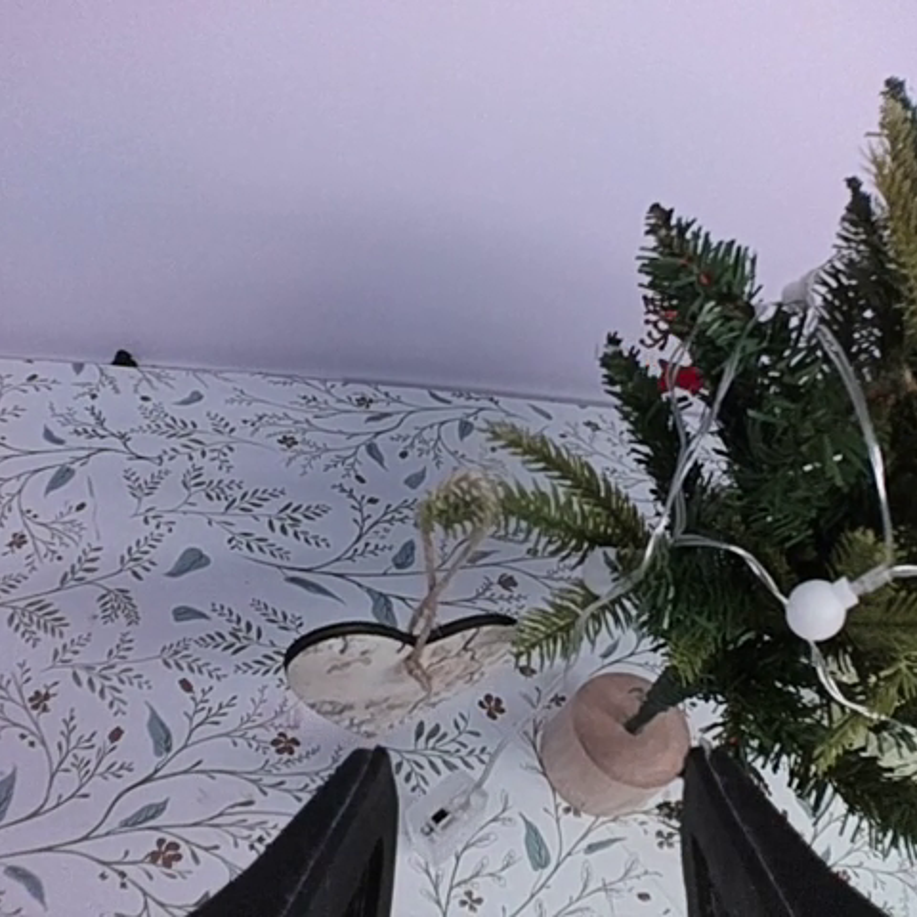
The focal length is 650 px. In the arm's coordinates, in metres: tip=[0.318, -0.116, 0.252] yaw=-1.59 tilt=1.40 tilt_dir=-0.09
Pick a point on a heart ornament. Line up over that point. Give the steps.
Heart ornament: pixel (392, 669)
Where the gripper would land: below the picture
Error right in the picture ≈ -0.016 m
Error up in the picture ≈ 0.066 m
Picture right, in the arm's axes = (cos(yaw), sin(yaw)) = (cos(-1.59), sin(-1.59)) = (-0.019, -1.000)
Picture up, in the arm's axes = (-sin(yaw), cos(yaw)) = (1.000, -0.019)
Move = error right × picture right + error up × picture up = -0.016 × (-0.019, -1.000) + 0.066 × (1.000, -0.019) = (0.066, 0.015) m
New position = tip + move = (0.318, -0.116) + (0.066, 0.015) = (0.384, -0.101) m
Distance to move = √(0.066² + 0.015²) = 0.068 m
Lined up to begin with (within 0.02 m)? 0.068 ≥ 0.02, so no
